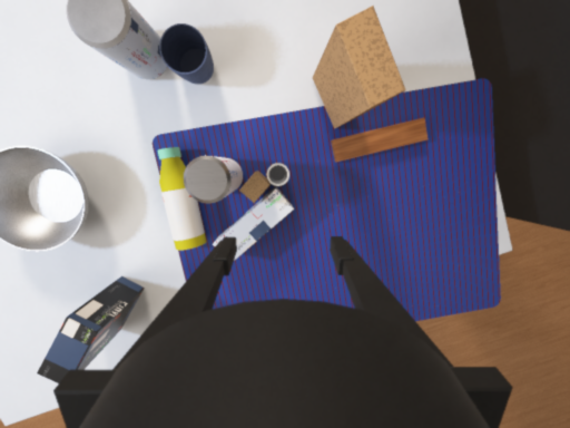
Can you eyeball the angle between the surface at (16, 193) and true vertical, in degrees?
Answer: 46
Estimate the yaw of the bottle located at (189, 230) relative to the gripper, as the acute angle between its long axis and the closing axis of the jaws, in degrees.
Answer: 80
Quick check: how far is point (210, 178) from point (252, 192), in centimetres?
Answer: 7.3
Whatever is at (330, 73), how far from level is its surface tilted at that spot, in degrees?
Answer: 90
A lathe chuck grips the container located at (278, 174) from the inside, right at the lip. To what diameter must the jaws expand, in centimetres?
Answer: 2.6
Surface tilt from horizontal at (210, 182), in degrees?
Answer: 0
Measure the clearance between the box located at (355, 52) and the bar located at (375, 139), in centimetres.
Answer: 1.6
